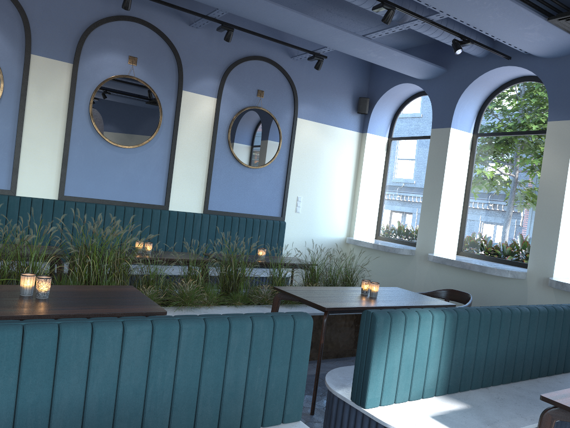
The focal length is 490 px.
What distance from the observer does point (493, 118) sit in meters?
6.57

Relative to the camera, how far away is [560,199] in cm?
526

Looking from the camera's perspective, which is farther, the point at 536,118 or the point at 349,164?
the point at 349,164

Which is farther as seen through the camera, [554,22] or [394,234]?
[394,234]

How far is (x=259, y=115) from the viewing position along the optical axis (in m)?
6.87

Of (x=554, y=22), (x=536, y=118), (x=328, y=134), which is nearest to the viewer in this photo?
(x=554, y=22)

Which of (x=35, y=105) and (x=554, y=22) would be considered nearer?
(x=554, y=22)

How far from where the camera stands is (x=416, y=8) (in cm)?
531

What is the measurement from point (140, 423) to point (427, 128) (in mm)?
6570

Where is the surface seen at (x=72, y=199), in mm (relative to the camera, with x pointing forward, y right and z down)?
(5629, -2428, -168)

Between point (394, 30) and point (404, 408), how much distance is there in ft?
13.9

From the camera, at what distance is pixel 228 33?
5.89 metres

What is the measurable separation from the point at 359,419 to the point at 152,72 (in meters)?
4.86

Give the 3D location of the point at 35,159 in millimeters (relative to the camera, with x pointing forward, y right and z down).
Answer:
(5412, -2737, -595)

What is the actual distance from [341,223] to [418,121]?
1.98 metres

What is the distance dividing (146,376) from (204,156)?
4845 mm

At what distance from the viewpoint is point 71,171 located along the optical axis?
5623 millimetres

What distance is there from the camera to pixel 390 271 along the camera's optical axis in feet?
23.6

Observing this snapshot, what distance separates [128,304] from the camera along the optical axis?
2882 millimetres

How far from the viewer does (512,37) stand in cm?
499

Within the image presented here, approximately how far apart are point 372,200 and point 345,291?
13.3 ft

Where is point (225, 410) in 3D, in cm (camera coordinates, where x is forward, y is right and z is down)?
(208, -25, 83)

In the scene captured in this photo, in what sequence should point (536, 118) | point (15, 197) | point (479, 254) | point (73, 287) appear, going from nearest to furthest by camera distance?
point (73, 287), point (15, 197), point (536, 118), point (479, 254)
